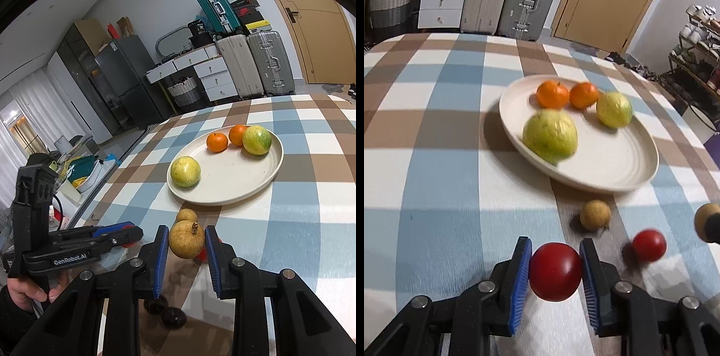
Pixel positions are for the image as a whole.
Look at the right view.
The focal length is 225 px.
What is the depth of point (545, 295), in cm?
10.5
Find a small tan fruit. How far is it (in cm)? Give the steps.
Position in the image: (595, 215)
Endpoints: (579, 221), (610, 209)
Size in the image = √((610 - 579)² + (221 - 209)²) = 33 px
Physical size ≈ 2.7 cm
Depth = focal length × physical size / size in the image = 225 × 2.7 / 33 = 18.4 cm
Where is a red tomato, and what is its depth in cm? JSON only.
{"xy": [555, 272], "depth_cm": 10.4}
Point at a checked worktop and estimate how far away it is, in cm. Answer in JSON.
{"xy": [379, 184], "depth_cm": 14.4}
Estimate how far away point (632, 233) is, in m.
0.203
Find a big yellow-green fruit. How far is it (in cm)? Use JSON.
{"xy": [549, 136], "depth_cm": 17.9}
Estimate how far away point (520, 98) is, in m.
0.252
